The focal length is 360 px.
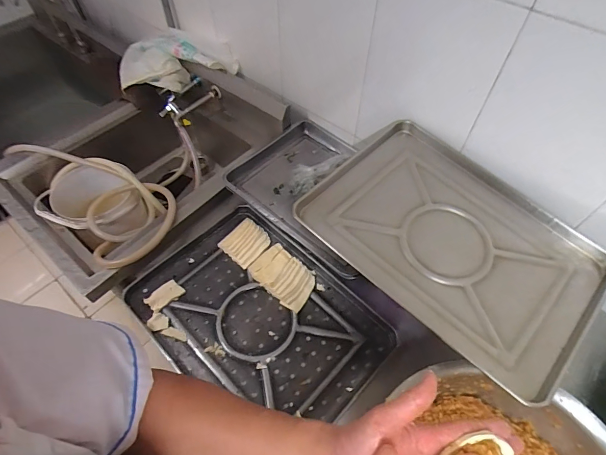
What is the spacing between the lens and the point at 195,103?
1192mm

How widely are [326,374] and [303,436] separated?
1.479 feet

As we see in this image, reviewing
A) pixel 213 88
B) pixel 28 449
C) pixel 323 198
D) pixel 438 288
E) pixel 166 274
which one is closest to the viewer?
pixel 28 449

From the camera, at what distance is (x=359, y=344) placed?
84.4cm

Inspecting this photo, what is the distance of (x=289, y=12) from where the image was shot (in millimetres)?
1241

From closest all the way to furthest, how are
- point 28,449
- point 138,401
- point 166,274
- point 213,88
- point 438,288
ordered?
point 28,449
point 138,401
point 438,288
point 166,274
point 213,88

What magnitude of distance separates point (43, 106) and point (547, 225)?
5.482 feet

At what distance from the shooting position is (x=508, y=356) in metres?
0.633

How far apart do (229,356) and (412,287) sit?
441 millimetres

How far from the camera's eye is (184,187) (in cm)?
139.1

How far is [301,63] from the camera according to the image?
1.417 metres

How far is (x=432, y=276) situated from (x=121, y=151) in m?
1.186

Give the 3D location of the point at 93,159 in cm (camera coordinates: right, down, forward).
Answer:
(-63.8, -20.8, 109.2)

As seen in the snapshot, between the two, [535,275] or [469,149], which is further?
[469,149]

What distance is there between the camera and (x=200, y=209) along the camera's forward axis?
39.89 inches

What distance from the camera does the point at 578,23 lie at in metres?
0.588

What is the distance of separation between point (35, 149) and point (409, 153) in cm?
108.8

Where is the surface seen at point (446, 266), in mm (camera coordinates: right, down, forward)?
(299, 80, 747)

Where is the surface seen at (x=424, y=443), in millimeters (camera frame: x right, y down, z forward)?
(120, 215, 356)

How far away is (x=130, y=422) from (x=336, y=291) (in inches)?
23.91

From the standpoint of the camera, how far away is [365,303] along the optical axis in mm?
888

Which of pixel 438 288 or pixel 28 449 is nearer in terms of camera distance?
pixel 28 449

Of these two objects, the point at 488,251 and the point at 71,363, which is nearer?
the point at 71,363
